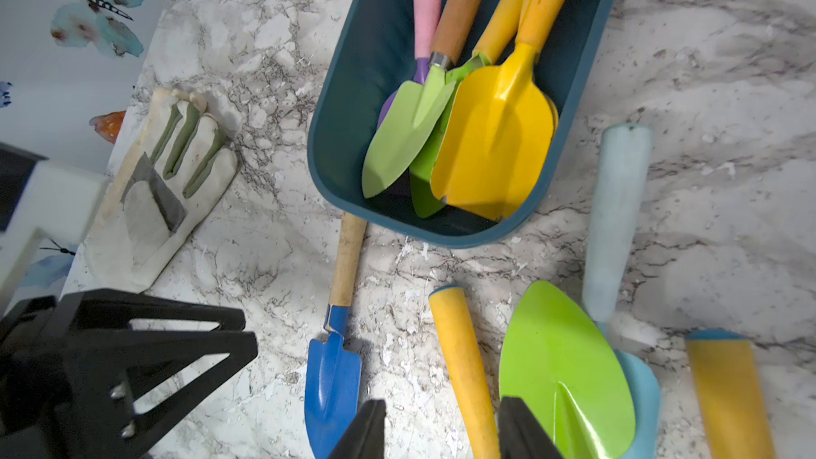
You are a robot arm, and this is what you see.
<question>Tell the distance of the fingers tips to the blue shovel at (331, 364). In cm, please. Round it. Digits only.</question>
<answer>17</answer>
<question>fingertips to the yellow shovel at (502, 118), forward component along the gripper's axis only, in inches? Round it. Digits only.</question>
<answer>6</answer>
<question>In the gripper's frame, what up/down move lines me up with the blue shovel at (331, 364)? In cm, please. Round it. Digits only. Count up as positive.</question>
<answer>-10</answer>
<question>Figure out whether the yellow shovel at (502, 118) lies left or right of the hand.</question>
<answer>right</answer>
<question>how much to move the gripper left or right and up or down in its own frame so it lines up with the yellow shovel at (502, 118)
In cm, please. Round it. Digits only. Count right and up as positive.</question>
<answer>(4, 7)</answer>
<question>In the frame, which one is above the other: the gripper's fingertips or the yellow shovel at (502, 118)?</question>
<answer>the yellow shovel at (502, 118)</answer>
